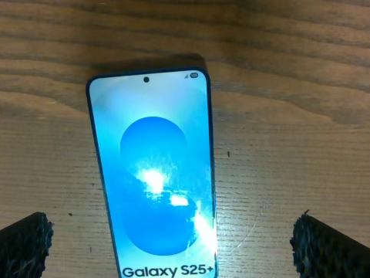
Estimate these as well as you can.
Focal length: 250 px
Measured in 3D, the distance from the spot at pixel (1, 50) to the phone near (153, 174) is 125 mm.
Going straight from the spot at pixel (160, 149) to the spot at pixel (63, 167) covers 73 mm.
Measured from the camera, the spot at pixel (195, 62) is 159 mm away.
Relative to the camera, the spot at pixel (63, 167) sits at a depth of 174 mm.
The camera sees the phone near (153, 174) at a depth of 166 mm.
